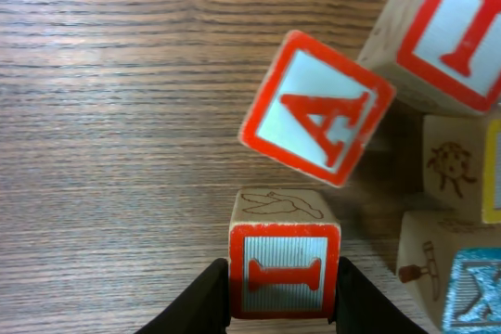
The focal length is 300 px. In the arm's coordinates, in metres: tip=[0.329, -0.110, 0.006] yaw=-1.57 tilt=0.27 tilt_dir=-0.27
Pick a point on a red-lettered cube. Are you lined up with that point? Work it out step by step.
Red-lettered cube: at (323, 100)
Where the gripper would land: (280, 274)
Error right in the picture ≈ 0.008 m
Error up in the picture ≈ 0.054 m
Picture right, in the arm's axes = (cos(yaw), sin(yaw)) = (cos(-1.57), sin(-1.57)) = (0.001, -1.000)
Picture up, in the arm's axes = (-sin(yaw), cos(yaw)) = (1.000, 0.001)
Move = error right · picture right + error up · picture up = 0.008 · (0.001, -1.000) + 0.054 · (1.000, 0.001) = (0.054, -0.008) m
Target = tip + move = (0.329, -0.110) + (0.054, -0.008) = (0.383, -0.118) m
Distance to move = √(0.054² + (-0.008)²) = 0.055 m
Lined up (within 0.02 m)? 0.055 ≥ 0.02, so no
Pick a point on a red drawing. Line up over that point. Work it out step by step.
Red drawing: at (451, 160)
Where the gripper would land: (280, 274)
Error right in the picture ≈ 0.052 m
Error up in the picture ≈ 0.037 m
Picture right, in the arm's axes = (cos(yaw), sin(yaw)) = (cos(-1.57), sin(-1.57)) = (0.001, -1.000)
Picture up, in the arm's axes = (-sin(yaw), cos(yaw)) = (1.000, 0.001)
Move = error right · picture right + error up · picture up = 0.052 · (0.001, -1.000) + 0.037 · (1.000, 0.001) = (0.037, -0.052) m
Target = tip + move = (0.329, -0.110) + (0.037, -0.052) = (0.366, -0.162) m
Distance to move = √(0.037² + (-0.052)²) = 0.064 m
Lined up before moving (within 0.02 m)? 0.064 ≥ 0.02, so no
